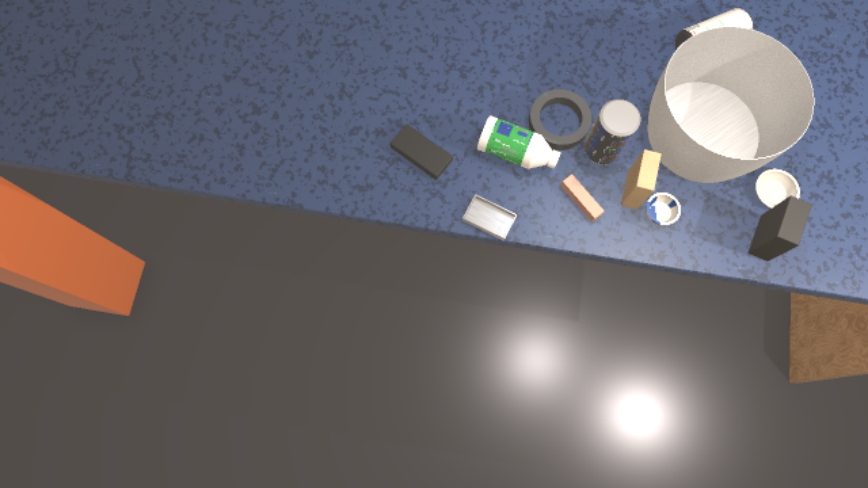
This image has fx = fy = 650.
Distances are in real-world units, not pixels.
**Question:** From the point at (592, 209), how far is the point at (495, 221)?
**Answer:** Roughly 6.5 inches.

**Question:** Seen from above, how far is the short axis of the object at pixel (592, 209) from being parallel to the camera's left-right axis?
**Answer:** Roughly 37 deg.

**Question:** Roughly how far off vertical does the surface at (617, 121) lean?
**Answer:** Roughly 90 deg.

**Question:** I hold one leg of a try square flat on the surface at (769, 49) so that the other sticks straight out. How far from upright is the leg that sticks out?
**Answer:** Roughly 88 deg.

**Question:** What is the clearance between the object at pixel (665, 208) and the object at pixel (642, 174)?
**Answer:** Roughly 0.4 inches.

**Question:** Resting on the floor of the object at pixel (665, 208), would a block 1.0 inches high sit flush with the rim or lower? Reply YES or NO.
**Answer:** NO.

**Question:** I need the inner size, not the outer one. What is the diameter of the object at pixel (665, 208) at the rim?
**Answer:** Roughly 2.0 inches.

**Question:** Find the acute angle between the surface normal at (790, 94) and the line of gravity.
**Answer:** Roughly 85 deg.

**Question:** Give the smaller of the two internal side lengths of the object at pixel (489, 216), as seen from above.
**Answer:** Roughly 1.8 inches.

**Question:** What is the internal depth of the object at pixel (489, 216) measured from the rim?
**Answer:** Roughly 0.5 inches.

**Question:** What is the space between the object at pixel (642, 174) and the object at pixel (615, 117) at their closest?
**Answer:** Roughly 1.1 inches.

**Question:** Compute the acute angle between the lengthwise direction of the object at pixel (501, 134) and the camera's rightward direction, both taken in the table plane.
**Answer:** Roughly 23 deg.

